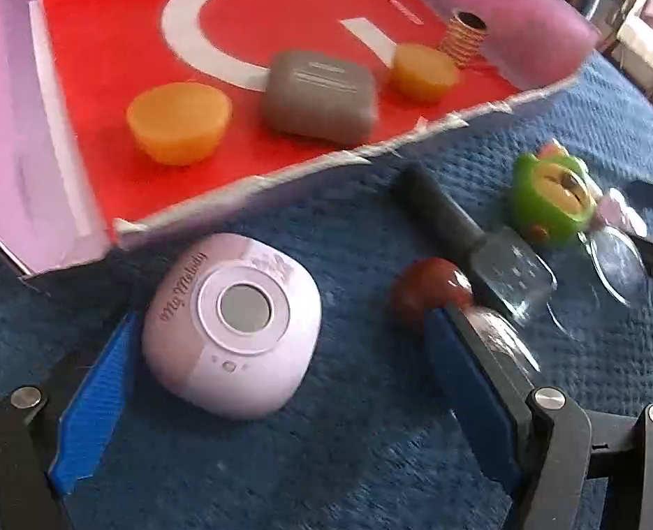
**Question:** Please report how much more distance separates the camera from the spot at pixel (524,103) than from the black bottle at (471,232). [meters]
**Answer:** 0.028

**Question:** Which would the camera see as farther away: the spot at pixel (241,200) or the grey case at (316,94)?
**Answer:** grey case at (316,94)

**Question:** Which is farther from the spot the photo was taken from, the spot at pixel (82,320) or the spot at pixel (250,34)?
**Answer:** spot at pixel (250,34)

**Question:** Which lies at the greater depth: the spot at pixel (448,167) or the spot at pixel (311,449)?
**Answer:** spot at pixel (448,167)

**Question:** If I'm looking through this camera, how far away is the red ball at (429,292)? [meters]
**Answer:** 0.133

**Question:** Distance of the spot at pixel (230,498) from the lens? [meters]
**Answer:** 0.106

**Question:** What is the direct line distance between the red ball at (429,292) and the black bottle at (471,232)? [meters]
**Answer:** 0.037

